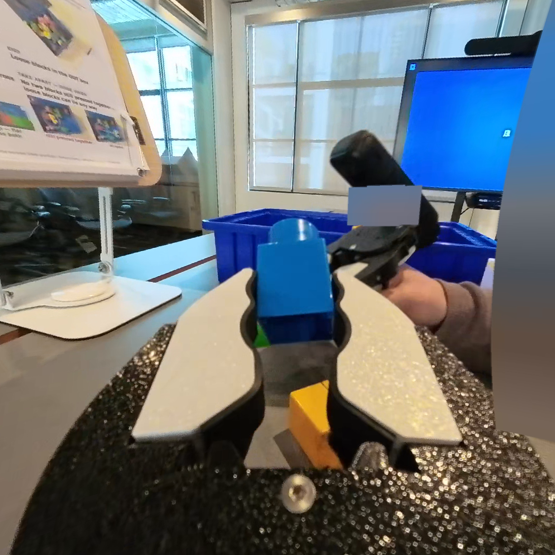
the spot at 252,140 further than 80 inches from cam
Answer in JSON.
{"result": true}
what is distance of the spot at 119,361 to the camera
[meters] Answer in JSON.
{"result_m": 0.276}
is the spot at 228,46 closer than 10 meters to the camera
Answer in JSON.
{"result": true}
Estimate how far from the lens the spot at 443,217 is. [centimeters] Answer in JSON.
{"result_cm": 356.5}
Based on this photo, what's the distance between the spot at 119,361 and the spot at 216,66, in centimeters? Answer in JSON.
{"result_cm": 462.5}
